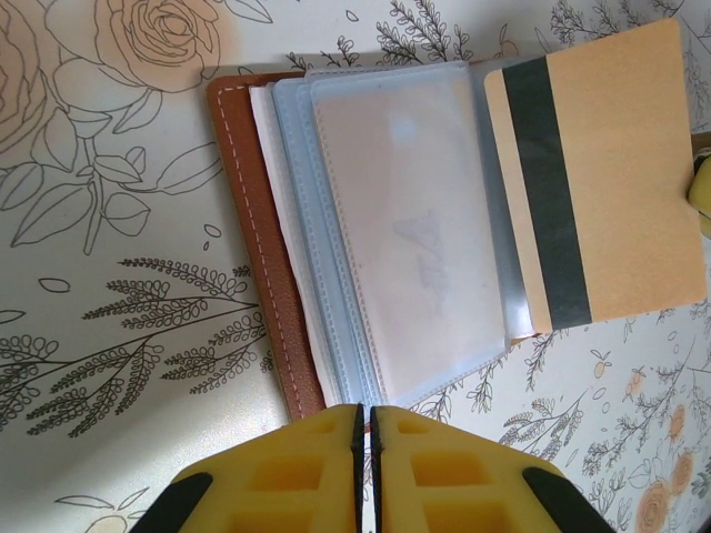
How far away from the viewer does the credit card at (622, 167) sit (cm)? Roughly 12.9cm.
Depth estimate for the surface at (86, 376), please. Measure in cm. Roughly 9.4cm.
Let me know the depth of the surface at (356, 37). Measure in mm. Roughly 124mm.
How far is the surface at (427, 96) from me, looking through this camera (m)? Roughly 0.125m.
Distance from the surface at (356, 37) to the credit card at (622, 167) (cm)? Roughly 8.8cm.
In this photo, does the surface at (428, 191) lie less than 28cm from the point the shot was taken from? Yes.
